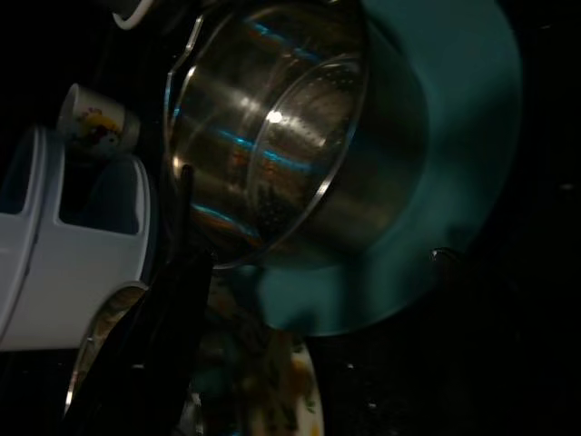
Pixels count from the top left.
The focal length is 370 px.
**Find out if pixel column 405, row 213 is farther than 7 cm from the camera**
yes

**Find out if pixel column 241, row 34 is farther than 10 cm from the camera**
yes

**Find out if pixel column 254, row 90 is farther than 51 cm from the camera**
no

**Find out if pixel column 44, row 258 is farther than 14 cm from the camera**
yes

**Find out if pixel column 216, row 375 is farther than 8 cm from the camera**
yes

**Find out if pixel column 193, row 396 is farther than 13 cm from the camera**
yes

